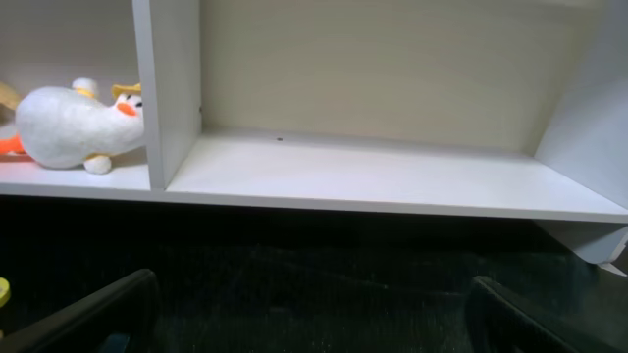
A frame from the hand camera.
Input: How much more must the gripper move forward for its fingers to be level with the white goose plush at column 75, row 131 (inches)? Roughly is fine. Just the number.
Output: 7
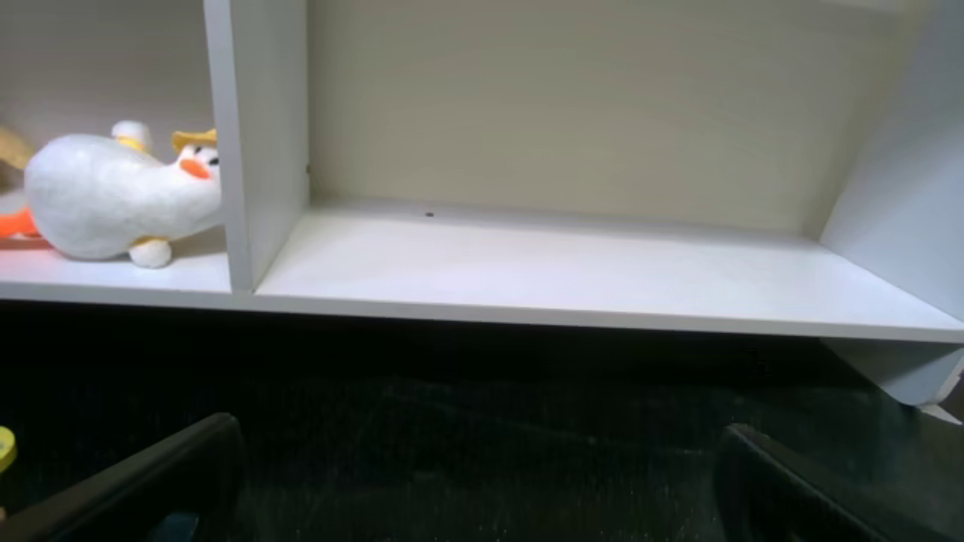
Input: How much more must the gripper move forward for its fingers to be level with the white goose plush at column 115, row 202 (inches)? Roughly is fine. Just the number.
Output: 7
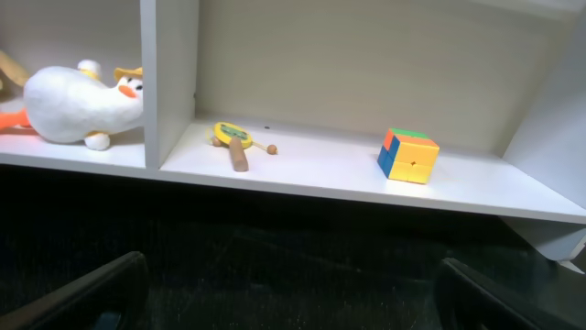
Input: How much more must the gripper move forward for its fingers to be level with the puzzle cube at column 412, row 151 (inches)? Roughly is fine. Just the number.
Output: 10
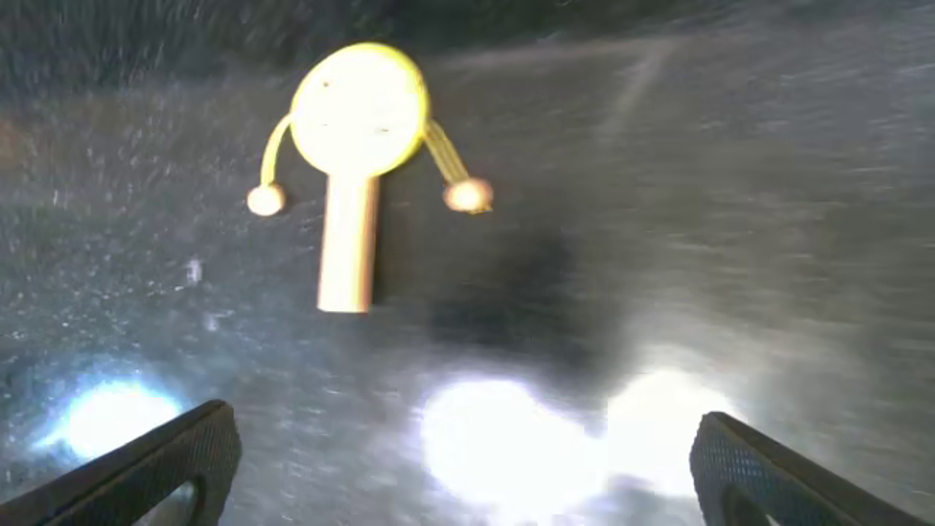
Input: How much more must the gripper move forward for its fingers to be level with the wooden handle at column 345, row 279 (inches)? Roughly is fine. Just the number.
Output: 4
